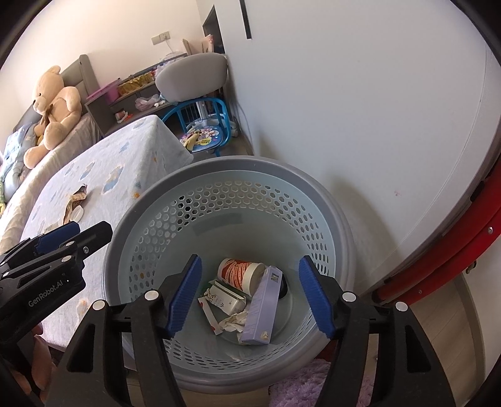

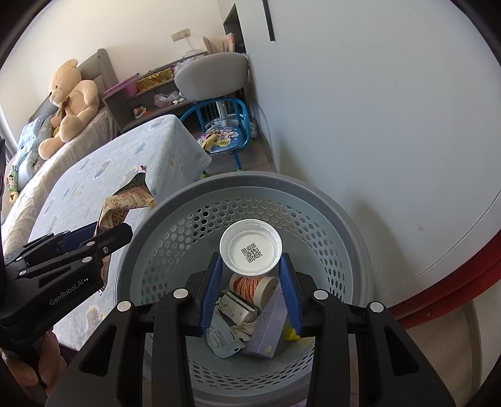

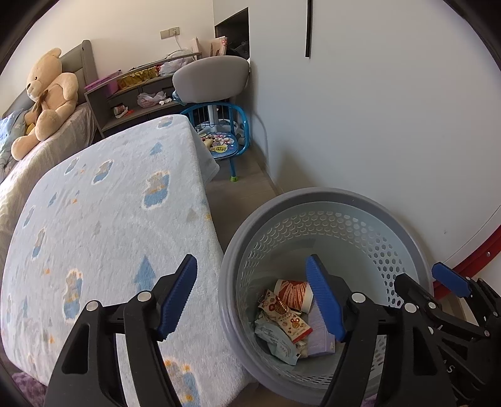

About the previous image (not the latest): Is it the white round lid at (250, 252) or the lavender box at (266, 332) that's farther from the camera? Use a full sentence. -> Between the white round lid at (250, 252) and the lavender box at (266, 332), the greater distance from the camera belongs to the lavender box.
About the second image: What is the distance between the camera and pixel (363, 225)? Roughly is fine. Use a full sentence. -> The estimated depth of pixel (363, 225) from the camera is 25 cm.
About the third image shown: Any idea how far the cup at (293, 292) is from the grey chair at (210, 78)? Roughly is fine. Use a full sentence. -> A straight line from the cup at (293, 292) to the grey chair at (210, 78) would be 86 cm long.
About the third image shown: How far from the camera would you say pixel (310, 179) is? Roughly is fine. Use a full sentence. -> From the look of it, pixel (310, 179) is 58 cm from the camera.
